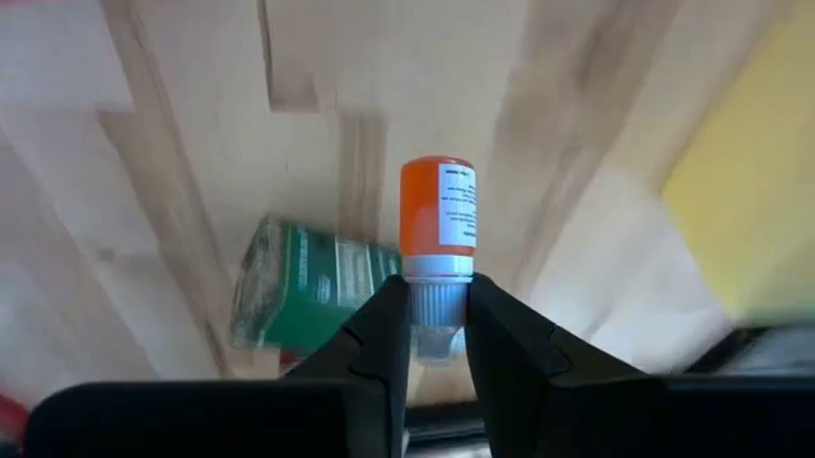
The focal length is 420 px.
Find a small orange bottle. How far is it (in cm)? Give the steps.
Location: (437, 205)
Edges: (438, 157), (438, 361)
Apparent span = 361 − 157 = 204 px
Physical span ≈ 4.9 cm
Depth = focal length × physical span ÷ apparent span = 420 × 4.9 ÷ 204 = 10.1 cm
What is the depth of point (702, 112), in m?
0.181
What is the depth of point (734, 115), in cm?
18.5
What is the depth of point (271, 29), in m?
0.130
